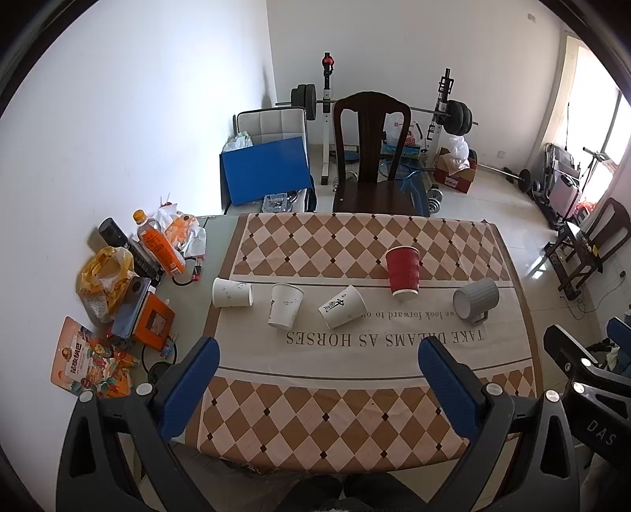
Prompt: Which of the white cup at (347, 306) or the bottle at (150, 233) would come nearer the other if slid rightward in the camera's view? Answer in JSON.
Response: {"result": "the bottle"}

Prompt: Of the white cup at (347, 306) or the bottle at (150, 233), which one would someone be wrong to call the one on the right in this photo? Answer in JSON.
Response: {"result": "the bottle"}

